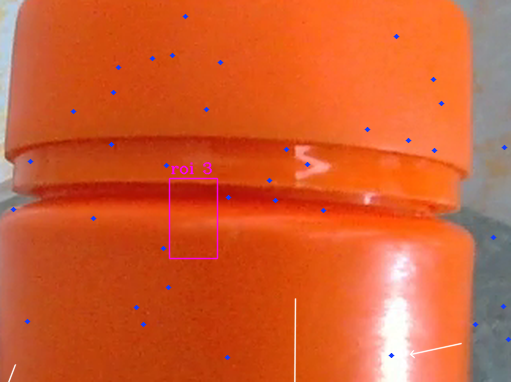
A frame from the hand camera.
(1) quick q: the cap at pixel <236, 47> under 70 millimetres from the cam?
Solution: yes
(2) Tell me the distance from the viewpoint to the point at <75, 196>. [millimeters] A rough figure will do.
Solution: 55 millimetres
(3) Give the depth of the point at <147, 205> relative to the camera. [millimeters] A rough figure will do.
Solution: 50 millimetres
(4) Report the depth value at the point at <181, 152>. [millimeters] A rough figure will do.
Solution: 50 millimetres
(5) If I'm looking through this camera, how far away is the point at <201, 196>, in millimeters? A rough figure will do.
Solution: 51 millimetres
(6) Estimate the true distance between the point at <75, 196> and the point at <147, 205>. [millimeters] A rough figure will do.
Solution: 9 millimetres
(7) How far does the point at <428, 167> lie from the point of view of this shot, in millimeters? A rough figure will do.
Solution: 56 millimetres
